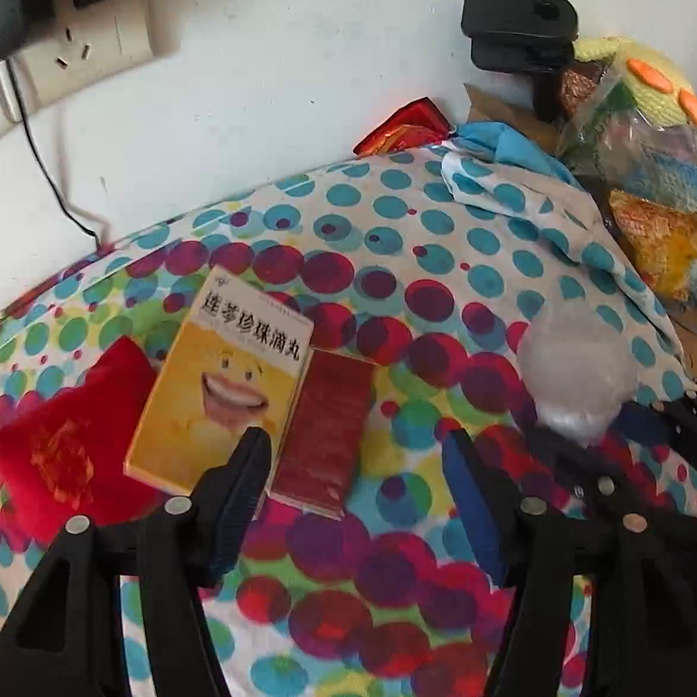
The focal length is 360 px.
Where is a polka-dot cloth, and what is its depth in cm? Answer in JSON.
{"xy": [479, 258], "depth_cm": 21.8}
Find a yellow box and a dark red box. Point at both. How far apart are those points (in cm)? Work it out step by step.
Yellow box: pixel (219, 394), depth ≈ 12.2 cm
Dark red box: pixel (322, 431), depth ≈ 12.9 cm
Gap across the image ≈ 3.9 cm
Depth gap = 12.9 − 12.2 = 0.7 cm
Distance = √(gap across the image² + depth gap²) = √(3.9² + 0.7²) = 4.0 cm
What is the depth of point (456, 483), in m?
0.096
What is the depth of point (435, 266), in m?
0.211
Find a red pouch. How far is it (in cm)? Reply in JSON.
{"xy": [64, 448], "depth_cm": 10.0}
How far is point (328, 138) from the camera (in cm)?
24.2
